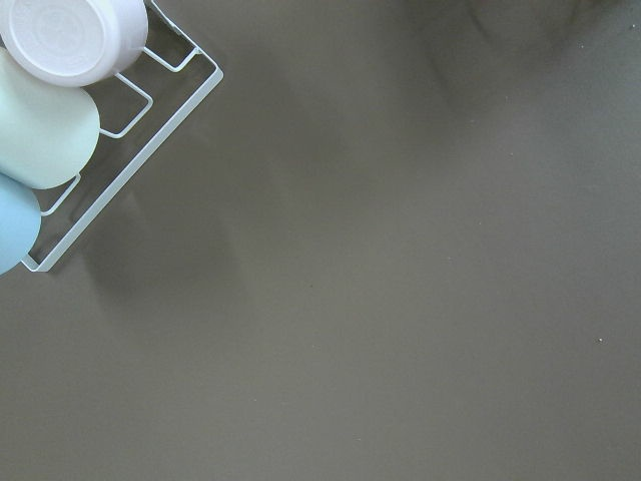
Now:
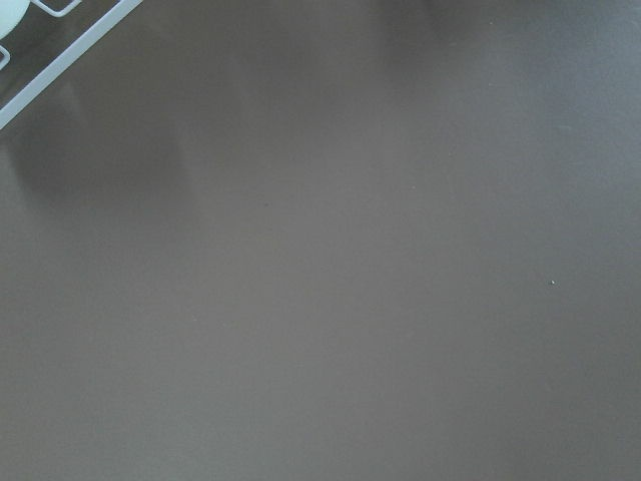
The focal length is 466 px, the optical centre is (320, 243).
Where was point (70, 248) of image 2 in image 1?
[139, 339]
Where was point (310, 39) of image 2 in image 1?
[338, 132]
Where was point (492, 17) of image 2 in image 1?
[506, 91]
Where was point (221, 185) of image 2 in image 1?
[269, 272]
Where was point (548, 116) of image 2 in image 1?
[573, 178]
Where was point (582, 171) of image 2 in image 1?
[615, 227]
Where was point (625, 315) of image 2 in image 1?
out of view
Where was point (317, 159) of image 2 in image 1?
[355, 240]
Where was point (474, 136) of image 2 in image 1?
[502, 204]
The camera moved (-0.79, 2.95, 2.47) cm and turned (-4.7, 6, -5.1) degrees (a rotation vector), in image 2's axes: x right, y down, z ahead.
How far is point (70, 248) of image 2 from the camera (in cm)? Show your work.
Match in image 1: (139, 339)
Lens distortion: small
Corrected for the turn = (139, 339) rotated by (4.7, -6, 5.1) degrees = (76, 284)
Disparity in y = 284 - 248 = 36 px
Pixels from centre = 284 - 243 = 41 px
Depth = (focal length * move down - pixels from centre * move ahead) / disparity = (466 * 2.95 - 41 * 2.47) / 36 = (1374.7 - 101.27) / 36 = 1273.43 / 36 = 35.4 cm
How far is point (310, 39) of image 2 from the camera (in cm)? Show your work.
Match in image 1: (338, 132)
Lens distortion: small
Corrected for the turn = (338, 132) rotated by (4.7, -6, 5.1) degrees = (301, 91)
Disparity in y = 91 - 39 = 52 px
Pixels from centre = 91 - 243 = -152 px
Depth = (focal length * move down - pixels from centre * move ahead) / disparity = (466 * 2.95 - (-152) * 2.47) / 52 = (1374.7 - (-375.44)) / 52 = 1750.14 / 52 = 33.7 cm
